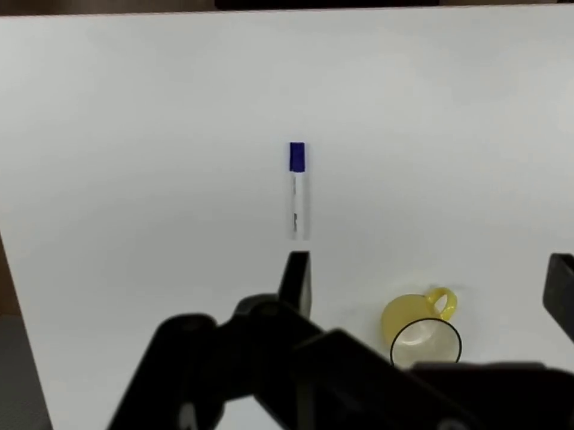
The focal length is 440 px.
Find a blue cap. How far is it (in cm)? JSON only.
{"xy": [296, 145], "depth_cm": 56.0}
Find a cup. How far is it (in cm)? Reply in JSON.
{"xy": [421, 338], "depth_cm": 64.0}
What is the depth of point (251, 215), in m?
0.583
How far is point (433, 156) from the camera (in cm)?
59.2
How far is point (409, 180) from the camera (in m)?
0.597
